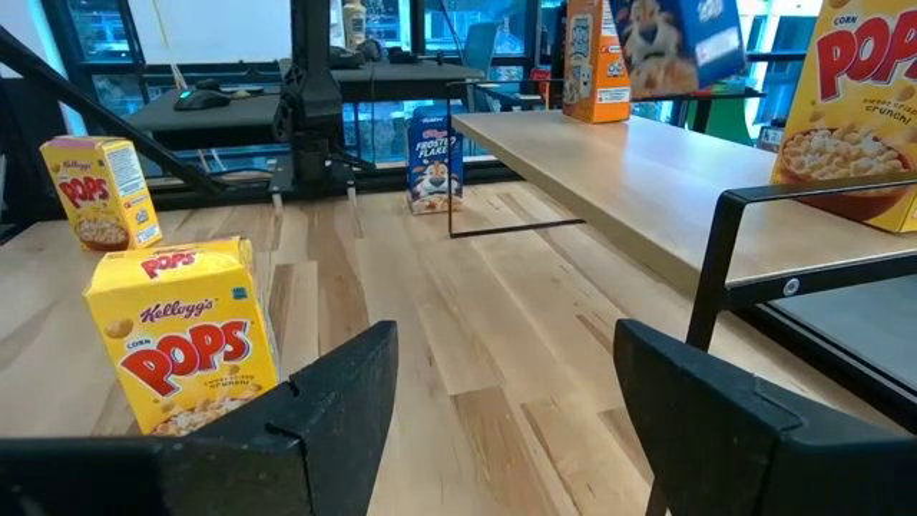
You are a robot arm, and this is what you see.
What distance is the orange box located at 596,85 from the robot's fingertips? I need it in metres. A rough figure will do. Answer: 0.40 metres.
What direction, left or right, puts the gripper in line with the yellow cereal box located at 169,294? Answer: Left.
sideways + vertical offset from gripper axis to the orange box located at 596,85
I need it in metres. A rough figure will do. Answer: Right by 0.11 metres, up by 0.05 metres.
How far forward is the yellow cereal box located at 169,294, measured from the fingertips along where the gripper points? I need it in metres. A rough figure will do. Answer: 0.11 metres.
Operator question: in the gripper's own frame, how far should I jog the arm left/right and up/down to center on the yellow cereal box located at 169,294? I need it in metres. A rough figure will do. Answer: Left by 0.16 metres, down by 0.04 metres.
